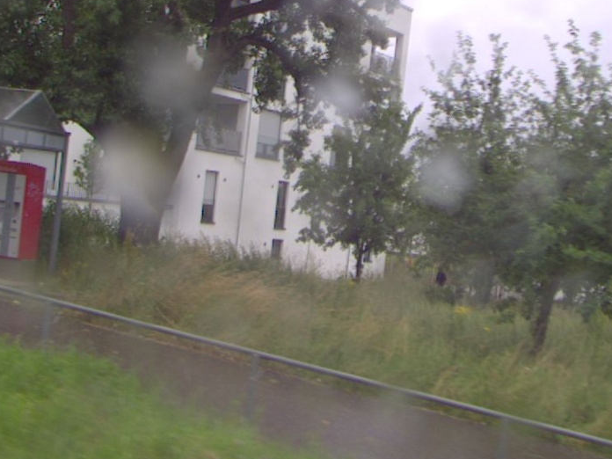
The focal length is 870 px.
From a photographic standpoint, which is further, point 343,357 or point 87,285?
point 87,285

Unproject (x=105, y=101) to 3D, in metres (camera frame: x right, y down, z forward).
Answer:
(-3.55, -2.18, 15.58)

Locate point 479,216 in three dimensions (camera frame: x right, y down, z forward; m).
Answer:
(2.82, -0.20, 13.91)

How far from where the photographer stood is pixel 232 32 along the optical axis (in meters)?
22.2

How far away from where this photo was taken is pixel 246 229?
43.0 m

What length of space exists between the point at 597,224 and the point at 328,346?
443 centimetres

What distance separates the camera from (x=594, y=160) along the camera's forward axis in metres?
14.9

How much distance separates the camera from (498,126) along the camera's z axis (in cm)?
1468

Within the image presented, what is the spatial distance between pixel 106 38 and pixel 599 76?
829 cm

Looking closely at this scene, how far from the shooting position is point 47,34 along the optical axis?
1558 cm

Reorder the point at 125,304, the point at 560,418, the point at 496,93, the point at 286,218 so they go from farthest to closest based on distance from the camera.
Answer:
the point at 286,218 > the point at 496,93 > the point at 125,304 > the point at 560,418

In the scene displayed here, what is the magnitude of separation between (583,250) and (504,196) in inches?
58.3

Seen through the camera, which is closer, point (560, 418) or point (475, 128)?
point (560, 418)

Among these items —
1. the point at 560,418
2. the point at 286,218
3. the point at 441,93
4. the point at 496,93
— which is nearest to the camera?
the point at 560,418

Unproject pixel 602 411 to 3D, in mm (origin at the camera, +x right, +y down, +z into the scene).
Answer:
(3678, 2161, 10562)

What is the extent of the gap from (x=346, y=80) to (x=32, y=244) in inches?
367

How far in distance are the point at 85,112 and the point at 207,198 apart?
2649cm

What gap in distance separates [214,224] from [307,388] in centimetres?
3082

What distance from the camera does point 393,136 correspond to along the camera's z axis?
1027 inches

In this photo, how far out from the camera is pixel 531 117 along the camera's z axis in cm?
1621

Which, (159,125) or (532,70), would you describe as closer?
(532,70)

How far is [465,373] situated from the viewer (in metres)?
11.2

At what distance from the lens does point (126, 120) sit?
1679 cm
